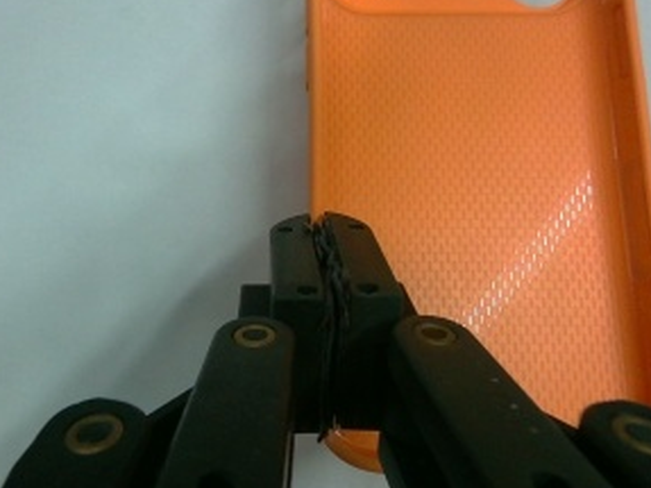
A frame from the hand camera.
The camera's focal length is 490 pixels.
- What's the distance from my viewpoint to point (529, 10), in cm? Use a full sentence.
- From the viewpoint of this photo, point (529, 10) is 11.1 cm away.
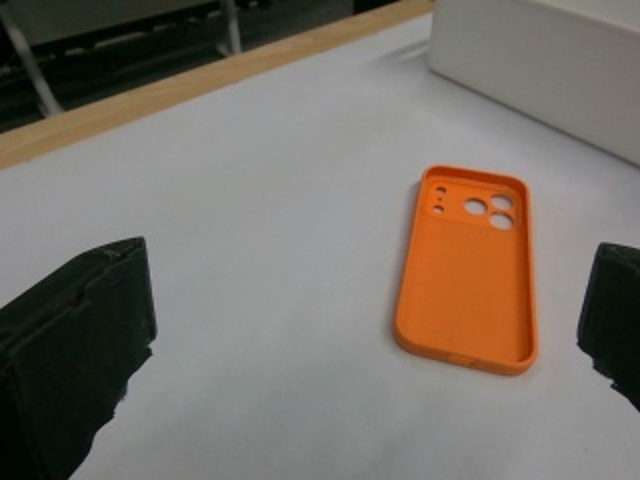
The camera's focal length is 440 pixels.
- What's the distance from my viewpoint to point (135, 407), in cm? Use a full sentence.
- From the viewpoint of this photo, point (135, 407) is 21.2 cm away.
